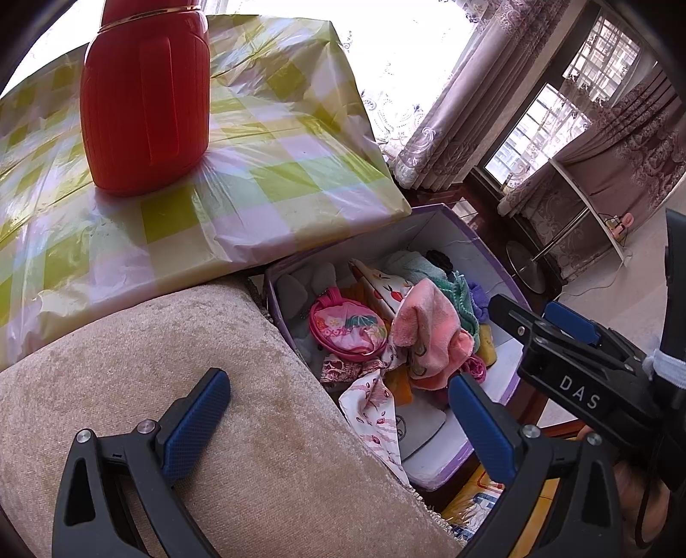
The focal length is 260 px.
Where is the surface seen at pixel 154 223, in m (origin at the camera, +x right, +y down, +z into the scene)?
(-0.149, -0.059, 0.172)

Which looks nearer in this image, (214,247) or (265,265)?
(214,247)

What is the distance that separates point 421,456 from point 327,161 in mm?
342

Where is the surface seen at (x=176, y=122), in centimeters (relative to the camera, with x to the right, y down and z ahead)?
(-10.7, -11.5, 12.3)

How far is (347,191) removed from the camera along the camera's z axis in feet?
0.838

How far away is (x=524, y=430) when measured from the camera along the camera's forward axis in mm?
60

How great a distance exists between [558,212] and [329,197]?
194.1cm

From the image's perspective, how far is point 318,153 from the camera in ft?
0.906

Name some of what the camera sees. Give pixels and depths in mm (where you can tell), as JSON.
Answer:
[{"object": "patterned cloth", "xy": [373, 407], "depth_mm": 197}, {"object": "green checked cover", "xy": [266, 171], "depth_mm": 237}, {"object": "pink towel", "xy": [428, 326], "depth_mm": 208}, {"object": "purple-edged cardboard box", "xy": [433, 223], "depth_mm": 384}, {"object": "beige cushion", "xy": [193, 365], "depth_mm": 103}, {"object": "red thermos", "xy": [145, 99]}]

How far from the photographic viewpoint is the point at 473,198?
1.749 metres

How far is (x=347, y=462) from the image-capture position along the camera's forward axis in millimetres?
104

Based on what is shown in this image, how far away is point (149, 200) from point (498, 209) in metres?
1.968

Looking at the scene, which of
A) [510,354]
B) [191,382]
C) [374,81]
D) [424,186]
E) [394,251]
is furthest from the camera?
[424,186]

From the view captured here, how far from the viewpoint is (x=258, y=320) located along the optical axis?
15.8cm

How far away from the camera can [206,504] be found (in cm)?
6.4

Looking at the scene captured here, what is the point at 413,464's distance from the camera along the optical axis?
8.95 inches

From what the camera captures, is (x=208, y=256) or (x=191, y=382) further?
(x=208, y=256)

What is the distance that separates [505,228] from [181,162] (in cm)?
204.2
